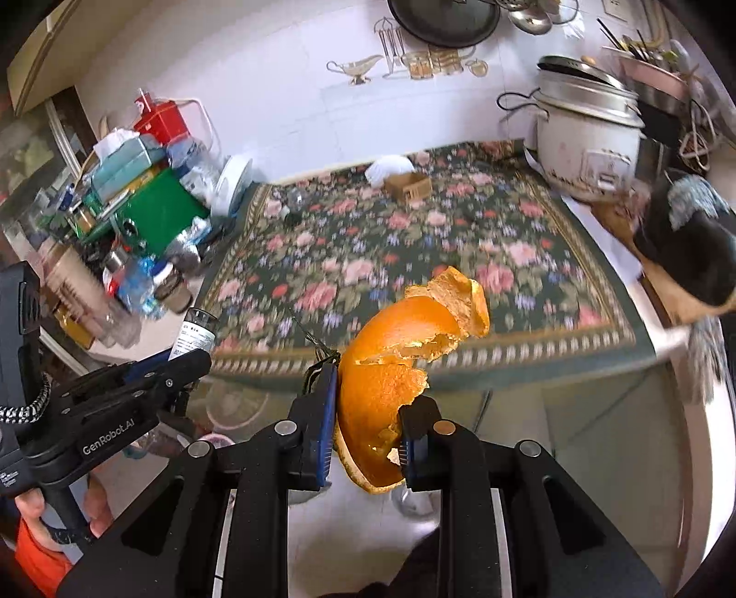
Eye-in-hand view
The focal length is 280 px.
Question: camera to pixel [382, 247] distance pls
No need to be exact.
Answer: 19 in

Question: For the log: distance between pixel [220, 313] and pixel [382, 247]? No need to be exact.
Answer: 12 in

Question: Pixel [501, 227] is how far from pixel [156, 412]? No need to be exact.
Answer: 20 in

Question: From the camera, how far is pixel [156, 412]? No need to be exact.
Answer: 5 in

